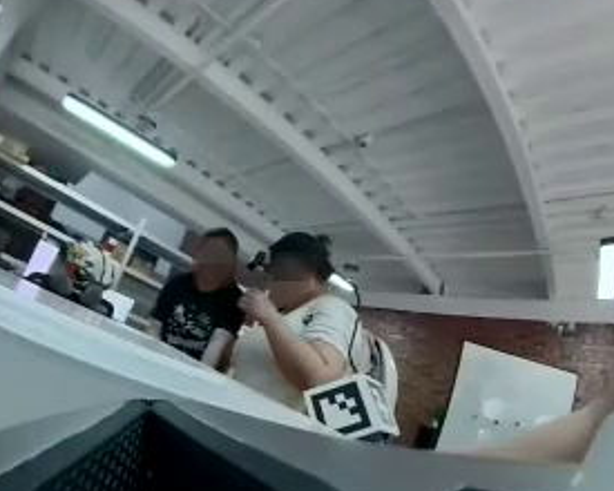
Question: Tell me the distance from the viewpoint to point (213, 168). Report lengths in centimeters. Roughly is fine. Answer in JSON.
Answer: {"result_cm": 379}

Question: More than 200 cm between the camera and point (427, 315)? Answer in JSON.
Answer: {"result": true}

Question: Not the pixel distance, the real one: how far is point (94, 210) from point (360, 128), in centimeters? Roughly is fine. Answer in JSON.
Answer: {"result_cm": 252}

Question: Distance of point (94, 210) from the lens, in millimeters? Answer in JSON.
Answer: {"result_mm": 2787}

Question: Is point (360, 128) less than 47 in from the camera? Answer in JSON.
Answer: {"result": false}

